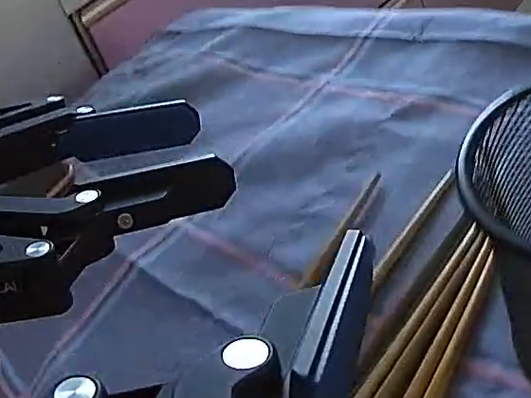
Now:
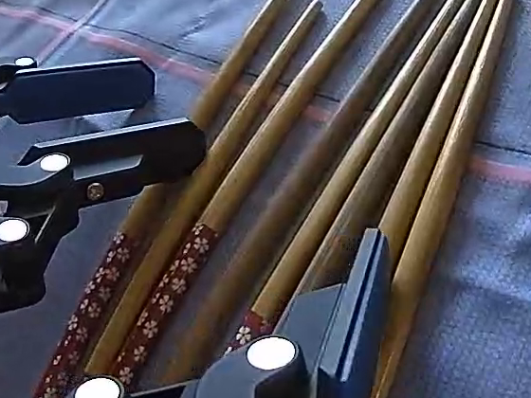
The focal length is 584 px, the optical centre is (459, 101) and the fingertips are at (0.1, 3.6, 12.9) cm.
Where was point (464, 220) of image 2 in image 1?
out of view
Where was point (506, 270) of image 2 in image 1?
out of view
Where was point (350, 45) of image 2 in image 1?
[391, 273]
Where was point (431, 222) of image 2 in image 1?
out of view
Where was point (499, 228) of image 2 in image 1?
out of view
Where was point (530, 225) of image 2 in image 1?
out of view
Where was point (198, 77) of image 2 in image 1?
[282, 283]
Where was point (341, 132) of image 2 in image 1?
[381, 340]
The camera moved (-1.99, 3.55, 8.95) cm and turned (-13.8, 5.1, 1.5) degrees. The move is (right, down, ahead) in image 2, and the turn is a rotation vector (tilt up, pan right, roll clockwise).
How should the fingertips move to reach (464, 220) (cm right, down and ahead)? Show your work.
In image 1: out of view, so can't triangulate
Estimated depth ≈ 13.9 cm
Right of the camera = (x - centre x) · depth / focal length = (464 - 459) · 13.9 / 584 = 0.1 cm
Down from the camera = (y - centre y) · depth / focal length = (220 - 101) · 13.9 / 584 = 2.8 cm
Offset = (right, down, depth) - fingertips = (0.1, 2.8, 13.9) - (0.1, 3.6, 12.9) = (0.0, -0.8, 1.0) cm
If I closed now, would that point be between the fingertips? maybe
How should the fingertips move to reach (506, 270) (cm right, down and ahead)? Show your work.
In image 1: out of view, so can't triangulate
Estimated depth ≈ 12.8 cm
Right of the camera = (x - centre x) · depth / focal length = (506 - 459) · 12.8 / 584 = 1.0 cm
Down from the camera = (y - centre y) · depth / focal length = (270 - 101) · 12.8 / 584 = 3.7 cm
Offset = (right, down, depth) - fingertips = (1.0, 3.7, 12.8) - (0.1, 3.6, 12.9) = (0.9, 0.1, -0.1) cm
If I closed now, would that point be between the fingertips? yes
